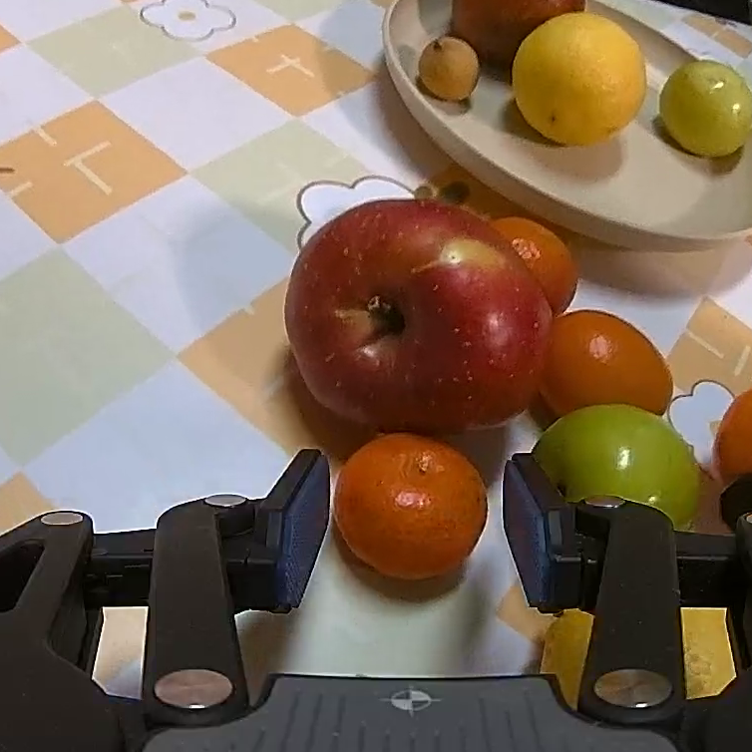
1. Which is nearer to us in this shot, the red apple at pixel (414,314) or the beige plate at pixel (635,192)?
the red apple
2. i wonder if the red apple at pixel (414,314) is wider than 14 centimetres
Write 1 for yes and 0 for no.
0
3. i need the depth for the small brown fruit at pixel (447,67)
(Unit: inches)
12 inches
